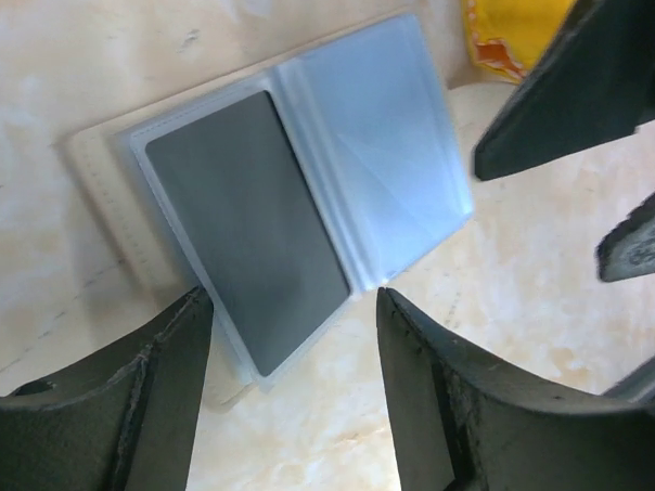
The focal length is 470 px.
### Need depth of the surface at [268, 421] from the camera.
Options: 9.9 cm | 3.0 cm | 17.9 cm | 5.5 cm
17.9 cm

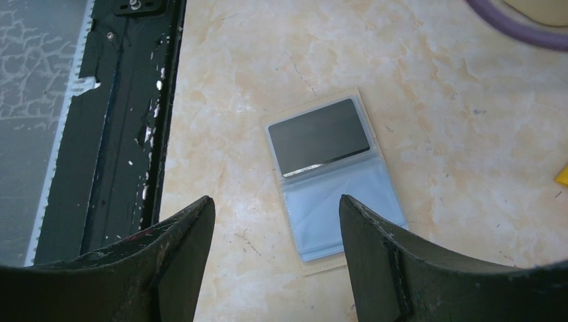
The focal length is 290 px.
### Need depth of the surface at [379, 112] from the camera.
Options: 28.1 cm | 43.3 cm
28.1 cm

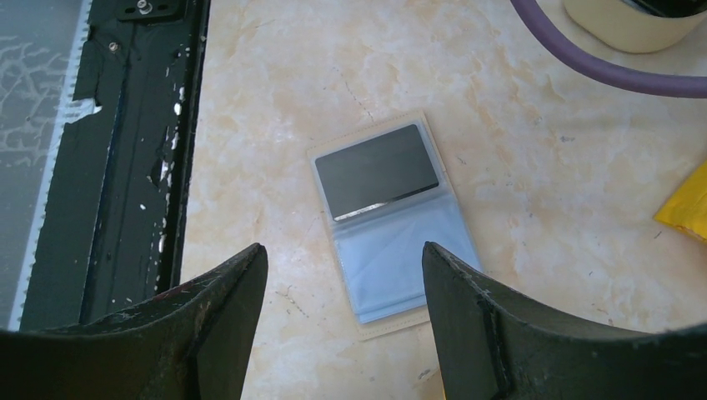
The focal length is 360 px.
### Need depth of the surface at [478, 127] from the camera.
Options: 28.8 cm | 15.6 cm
28.8 cm

